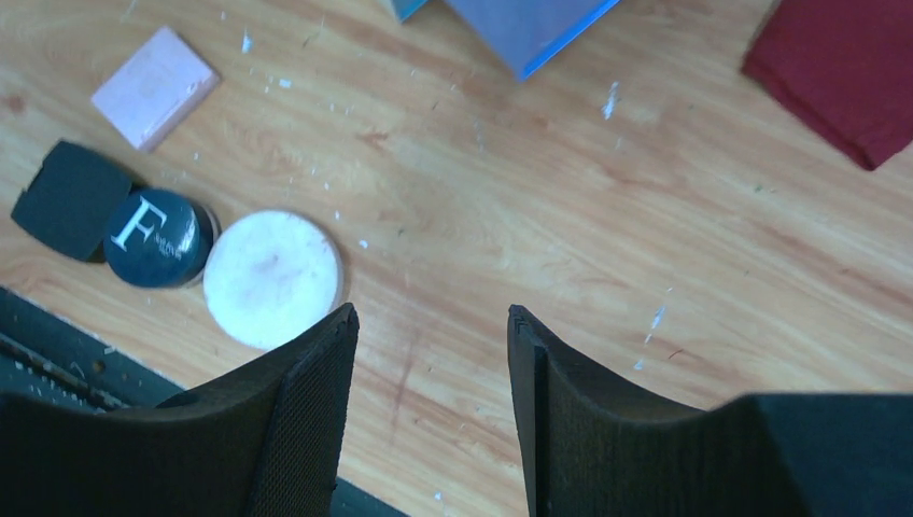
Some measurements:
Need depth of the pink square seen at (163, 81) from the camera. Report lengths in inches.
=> 12.3 in
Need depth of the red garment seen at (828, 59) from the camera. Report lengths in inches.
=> 11.1 in
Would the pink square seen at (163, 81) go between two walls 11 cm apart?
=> yes
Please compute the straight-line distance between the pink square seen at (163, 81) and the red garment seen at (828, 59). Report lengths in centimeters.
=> 42.8 cm
